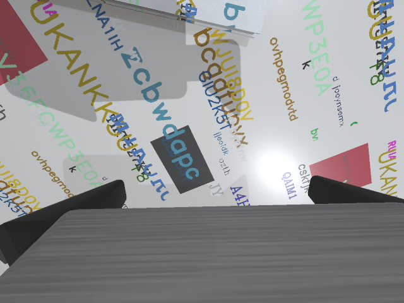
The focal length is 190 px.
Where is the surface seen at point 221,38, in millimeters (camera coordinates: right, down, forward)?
(14, -81, 135)

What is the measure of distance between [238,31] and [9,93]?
0.581 feet

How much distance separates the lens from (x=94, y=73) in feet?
0.459

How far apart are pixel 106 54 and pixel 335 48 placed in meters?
0.169

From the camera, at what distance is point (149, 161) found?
0.169 m

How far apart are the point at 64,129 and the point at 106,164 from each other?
4.3 centimetres

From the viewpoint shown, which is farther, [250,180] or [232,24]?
[250,180]

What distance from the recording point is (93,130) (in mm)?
156

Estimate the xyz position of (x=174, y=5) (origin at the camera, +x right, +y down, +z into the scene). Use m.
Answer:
(-0.017, -0.090, 0.116)

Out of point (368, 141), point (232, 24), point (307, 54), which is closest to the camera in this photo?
point (232, 24)

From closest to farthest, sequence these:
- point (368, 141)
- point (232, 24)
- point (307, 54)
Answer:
1. point (232, 24)
2. point (307, 54)
3. point (368, 141)

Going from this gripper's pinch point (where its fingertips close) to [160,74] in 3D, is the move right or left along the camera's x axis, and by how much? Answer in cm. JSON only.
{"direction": "left", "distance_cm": 4.1}

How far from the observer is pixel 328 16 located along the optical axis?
13.3cm

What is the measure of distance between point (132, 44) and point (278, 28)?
4.15 inches

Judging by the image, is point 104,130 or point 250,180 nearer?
point 104,130

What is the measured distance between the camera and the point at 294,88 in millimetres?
151

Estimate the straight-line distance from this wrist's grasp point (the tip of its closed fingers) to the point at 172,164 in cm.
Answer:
7.1

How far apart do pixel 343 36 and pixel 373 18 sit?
22mm

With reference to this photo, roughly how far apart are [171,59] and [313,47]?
0.351 feet

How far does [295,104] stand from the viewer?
15.6cm

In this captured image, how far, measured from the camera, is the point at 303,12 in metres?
0.132

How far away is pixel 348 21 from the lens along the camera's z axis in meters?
0.135

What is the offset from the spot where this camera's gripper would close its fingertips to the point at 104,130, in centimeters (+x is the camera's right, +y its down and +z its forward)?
(-9.1, -3.9, 4.5)

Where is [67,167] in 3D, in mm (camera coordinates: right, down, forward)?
(-120, 14, 167)

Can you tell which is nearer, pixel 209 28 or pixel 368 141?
pixel 209 28

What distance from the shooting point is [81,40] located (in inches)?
5.19
